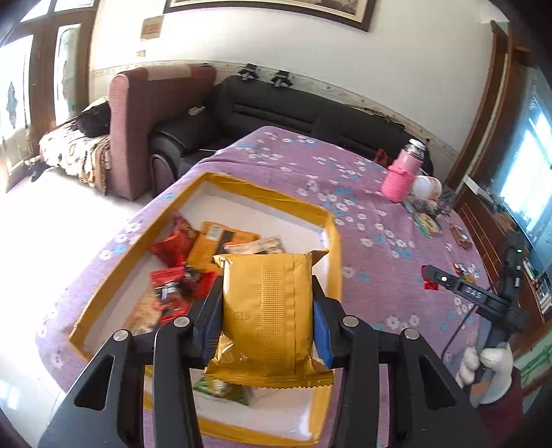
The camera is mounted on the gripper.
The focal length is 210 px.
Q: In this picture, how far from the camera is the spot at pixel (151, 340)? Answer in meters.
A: 0.06 m
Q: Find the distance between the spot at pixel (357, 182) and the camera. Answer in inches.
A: 22 in
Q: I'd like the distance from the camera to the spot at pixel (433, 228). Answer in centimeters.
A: 45 cm
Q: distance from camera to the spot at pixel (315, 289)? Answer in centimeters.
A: 10 cm
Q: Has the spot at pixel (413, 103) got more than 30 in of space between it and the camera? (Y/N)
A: Y
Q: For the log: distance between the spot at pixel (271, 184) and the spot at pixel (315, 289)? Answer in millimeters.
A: 346 mm
